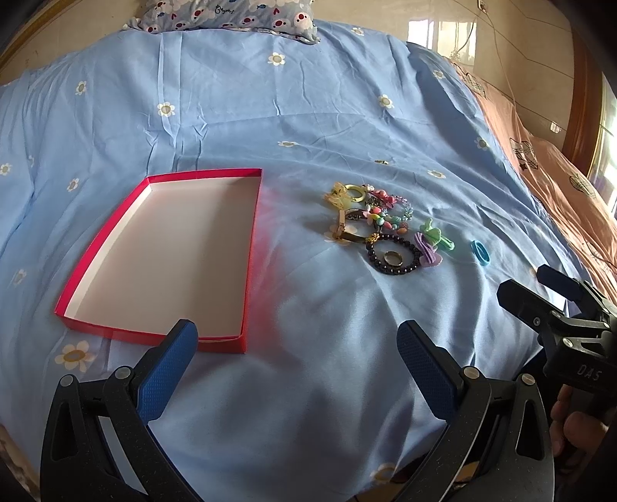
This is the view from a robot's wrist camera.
<question>Looking at this photo, what's the depth of the spot at pixel (415, 159)?</question>
<answer>I'd estimate 50.1 centimeters.</answer>
<question>Say which is more distant from the camera: the spot at pixel (200, 286) or the spot at pixel (328, 382).</question>
<answer>The spot at pixel (200, 286) is the farther one.</answer>
<question>What's the camera's distance to the spot at pixel (364, 298)?</question>
<answer>Its depth is about 20.0 centimeters.</answer>
<question>In the actual world, the spot at pixel (328, 382) is how far from the spot at pixel (442, 228)?</question>
<answer>About 26.6 centimeters.</answer>
<question>distance from camera to the spot at pixel (442, 228)?</question>
<answer>29.2 centimeters or so.</answer>
<question>What's the camera depth reading for the spot at pixel (208, 373)?</question>
<answer>The depth is 15.4 centimeters.</answer>
